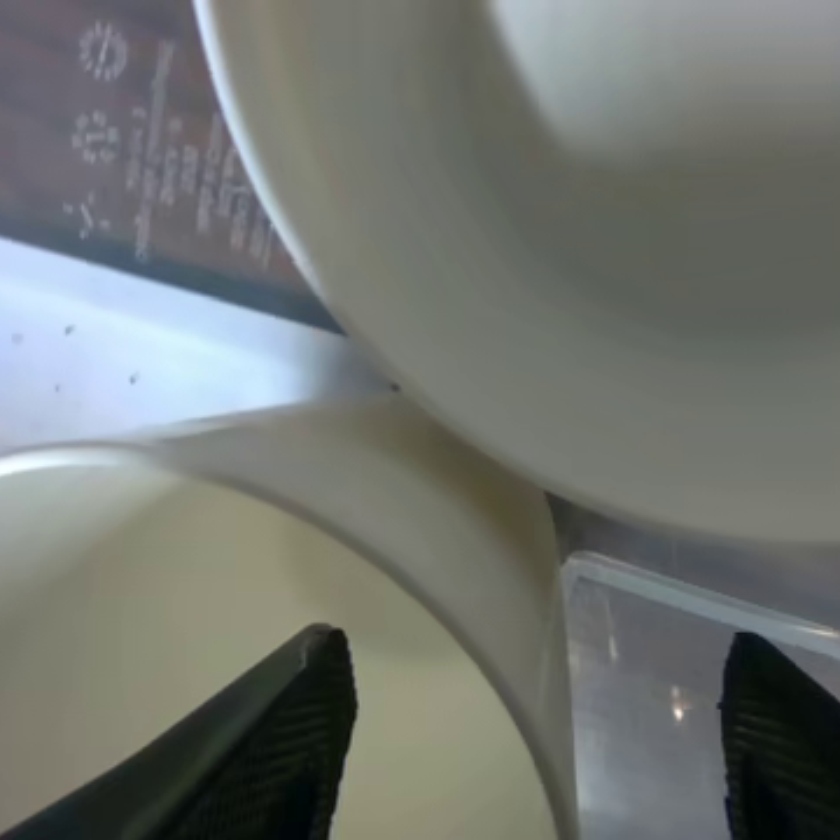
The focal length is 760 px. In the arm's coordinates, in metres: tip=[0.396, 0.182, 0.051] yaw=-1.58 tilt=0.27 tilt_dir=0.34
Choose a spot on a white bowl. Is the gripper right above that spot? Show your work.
White bowl: pixel (810, 264)
Spot straight below the gripper: (552, 555)
Error right in the picture ≈ 0.041 m
Error up in the picture ≈ 0.054 m
Picture right, in the arm's axes = (cos(yaw), sin(yaw)) = (cos(-1.58), sin(-1.58)) = (-0.009, -1.000)
Picture up, in the arm's axes = (-sin(yaw), cos(yaw)) = (1.000, -0.009)
Move = error right × picture right + error up × picture up = 0.041 × (-0.009, -1.000) + 0.054 × (1.000, -0.009) = (0.054, -0.041) m
Target = tip + move = (0.396, 0.182) + (0.054, -0.041) = (0.450, 0.141) m
Length of the move = √(0.054² + (-0.041)²) = 0.068 m
Lined up (within 0.02 m)? 0.068 ≥ 0.02, so no
